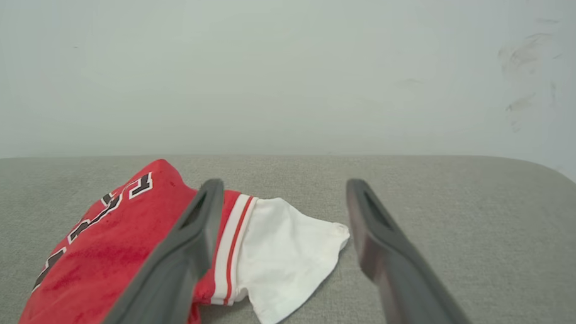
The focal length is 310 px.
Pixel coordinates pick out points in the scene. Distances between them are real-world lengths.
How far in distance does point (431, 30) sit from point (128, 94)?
593 mm

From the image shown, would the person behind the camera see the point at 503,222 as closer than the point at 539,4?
Yes

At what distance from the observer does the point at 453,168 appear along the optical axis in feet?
1.390

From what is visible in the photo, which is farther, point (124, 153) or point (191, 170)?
point (124, 153)

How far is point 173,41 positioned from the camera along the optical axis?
573 millimetres

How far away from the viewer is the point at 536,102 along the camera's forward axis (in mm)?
565

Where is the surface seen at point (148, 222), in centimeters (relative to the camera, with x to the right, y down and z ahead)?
(-10.2, 4.4, 22.1)

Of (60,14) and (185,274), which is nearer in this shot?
(185,274)

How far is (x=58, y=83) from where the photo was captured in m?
0.636

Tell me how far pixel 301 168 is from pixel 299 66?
23.6cm

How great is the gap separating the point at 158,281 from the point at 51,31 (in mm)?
735

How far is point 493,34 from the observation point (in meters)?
0.520

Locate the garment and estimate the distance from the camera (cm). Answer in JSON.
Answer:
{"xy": [99, 262], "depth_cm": 19.9}

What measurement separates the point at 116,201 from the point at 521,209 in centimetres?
40.7

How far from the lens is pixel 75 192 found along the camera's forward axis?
39.7 cm

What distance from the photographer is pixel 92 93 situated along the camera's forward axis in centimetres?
63.9

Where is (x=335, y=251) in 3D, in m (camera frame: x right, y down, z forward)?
(0.042, 0.080, 0.275)

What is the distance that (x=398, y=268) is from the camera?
72 mm
